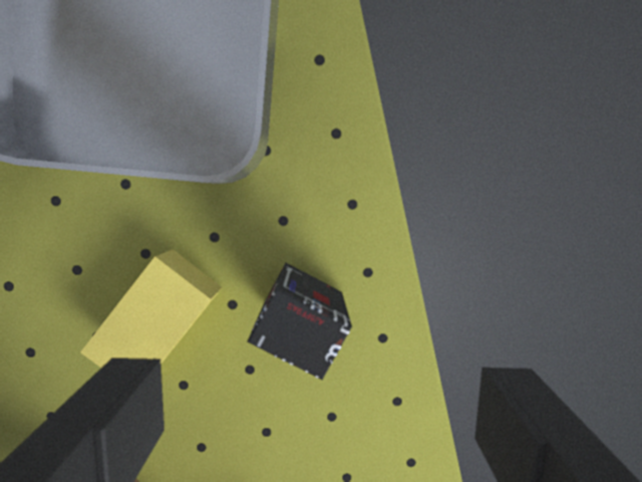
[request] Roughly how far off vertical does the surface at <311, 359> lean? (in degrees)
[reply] 90°
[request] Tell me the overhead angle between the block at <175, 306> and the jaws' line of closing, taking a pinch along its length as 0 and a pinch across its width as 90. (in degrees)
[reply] 52°
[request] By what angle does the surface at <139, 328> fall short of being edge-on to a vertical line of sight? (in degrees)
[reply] 90°
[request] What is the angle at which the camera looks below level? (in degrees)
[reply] 83°
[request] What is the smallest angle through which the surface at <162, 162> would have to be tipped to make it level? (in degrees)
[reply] 0°
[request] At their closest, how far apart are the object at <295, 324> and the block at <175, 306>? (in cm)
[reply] 2.1 centimetres
